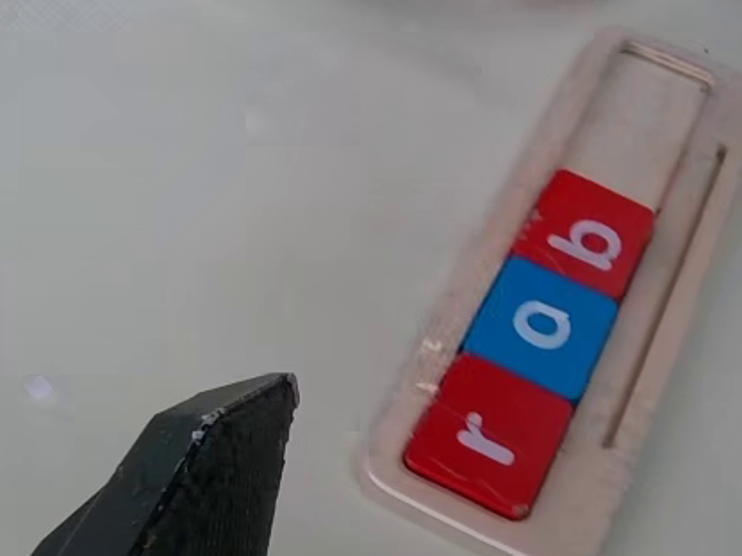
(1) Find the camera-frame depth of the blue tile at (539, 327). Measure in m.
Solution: Relative to the camera, the blue tile at (539, 327) sits at a depth of 0.173m.
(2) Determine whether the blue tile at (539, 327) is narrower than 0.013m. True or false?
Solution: false
